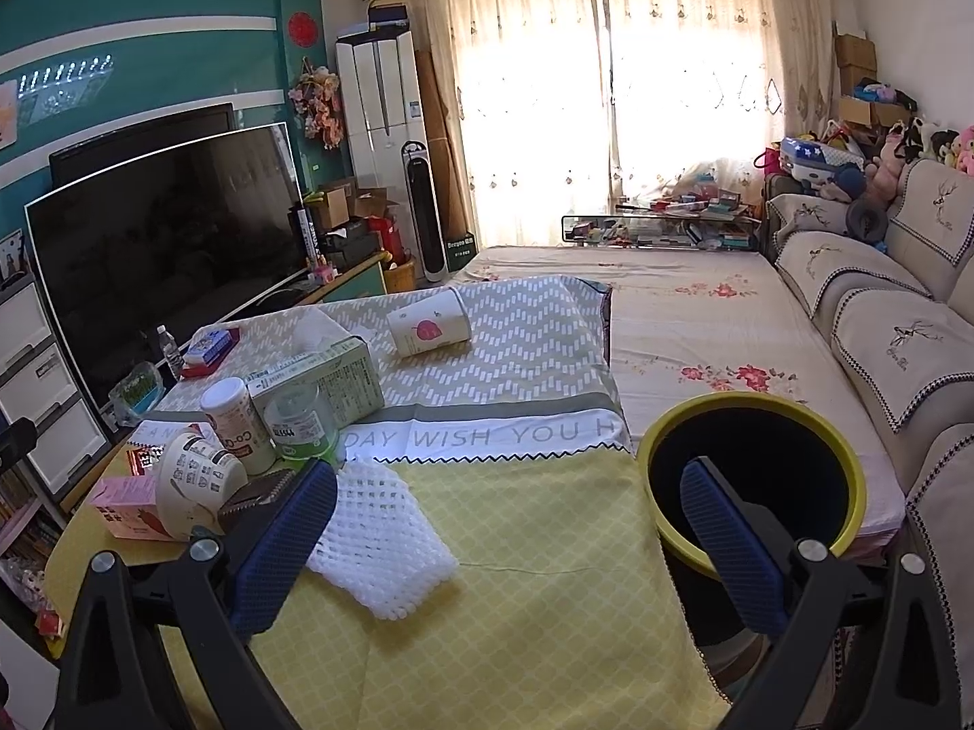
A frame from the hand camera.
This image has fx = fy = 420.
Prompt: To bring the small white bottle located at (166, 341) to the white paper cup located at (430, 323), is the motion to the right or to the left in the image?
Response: Right.

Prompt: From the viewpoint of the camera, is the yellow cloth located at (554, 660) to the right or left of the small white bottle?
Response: Right.

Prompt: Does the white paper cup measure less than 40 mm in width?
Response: No.

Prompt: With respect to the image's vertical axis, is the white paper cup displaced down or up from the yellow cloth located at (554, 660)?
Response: Up.

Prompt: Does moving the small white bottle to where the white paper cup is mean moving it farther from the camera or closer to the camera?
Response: Closer.

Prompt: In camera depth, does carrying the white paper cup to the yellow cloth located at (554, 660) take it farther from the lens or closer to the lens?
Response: Closer.

